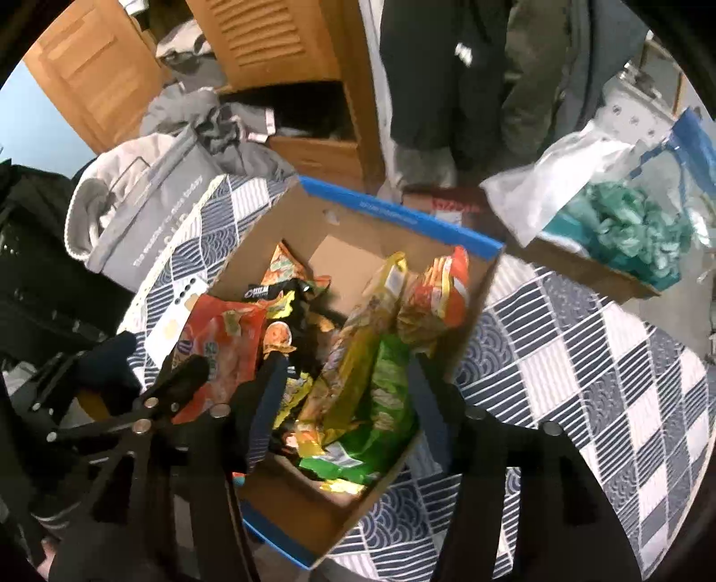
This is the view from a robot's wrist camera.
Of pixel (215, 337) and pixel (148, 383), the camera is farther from pixel (148, 383).
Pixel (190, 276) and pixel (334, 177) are 57.5 centimetres apart.
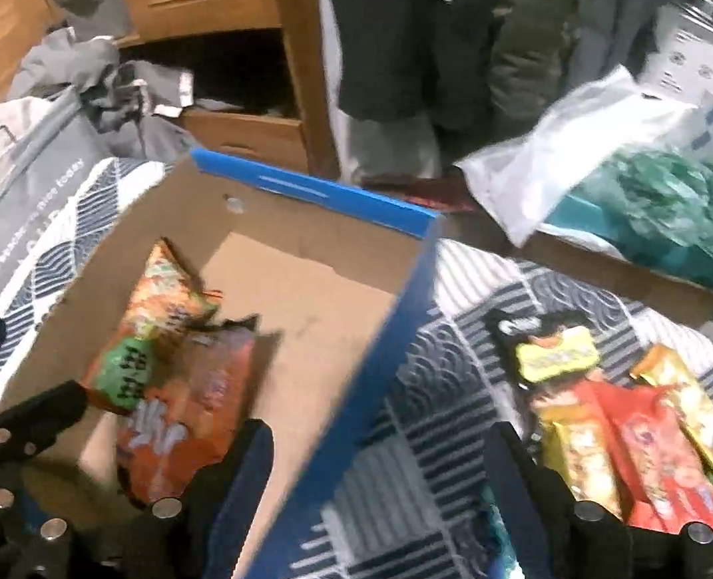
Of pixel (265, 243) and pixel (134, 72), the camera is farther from pixel (134, 72).
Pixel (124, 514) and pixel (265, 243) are 27.9 centimetres apart.
